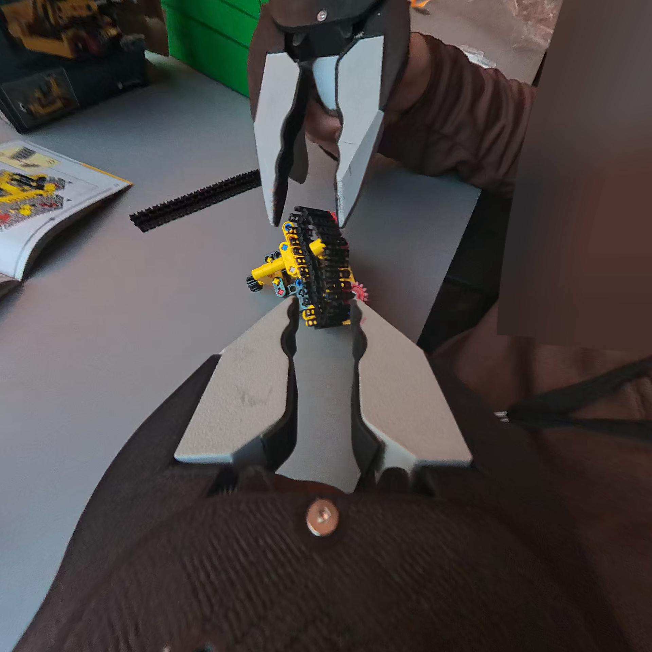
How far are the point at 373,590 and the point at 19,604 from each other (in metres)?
0.193

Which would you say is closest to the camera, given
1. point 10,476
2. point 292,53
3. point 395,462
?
point 395,462

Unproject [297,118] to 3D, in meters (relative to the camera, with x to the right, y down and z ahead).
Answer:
(-0.018, -0.131, 0.172)

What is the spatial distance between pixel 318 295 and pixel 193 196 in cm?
17.3

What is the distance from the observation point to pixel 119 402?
0.557ft

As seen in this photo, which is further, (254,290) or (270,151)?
(254,290)

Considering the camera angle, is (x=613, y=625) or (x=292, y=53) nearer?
(x=613, y=625)

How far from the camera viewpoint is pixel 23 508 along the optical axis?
14.1 cm

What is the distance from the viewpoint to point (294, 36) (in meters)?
0.165

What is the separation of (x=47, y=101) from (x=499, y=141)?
432 millimetres

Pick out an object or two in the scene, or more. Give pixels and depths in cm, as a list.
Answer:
- green bin [211, 42]: 30.4 cm
- small yellow lego model [282, 270]: 19.5 cm
- loose black track strip [194, 202]: 24.6 cm
- grey table [123, 317]: 19.3 cm

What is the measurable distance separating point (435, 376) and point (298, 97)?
182 mm

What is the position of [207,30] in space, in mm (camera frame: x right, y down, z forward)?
(-128, -319, 295)

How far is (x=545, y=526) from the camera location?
0.052 meters

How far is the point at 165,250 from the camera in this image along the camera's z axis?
0.731 ft

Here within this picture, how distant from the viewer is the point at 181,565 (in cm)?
4.4

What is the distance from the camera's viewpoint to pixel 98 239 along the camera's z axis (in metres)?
0.216

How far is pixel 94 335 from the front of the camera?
18.4cm
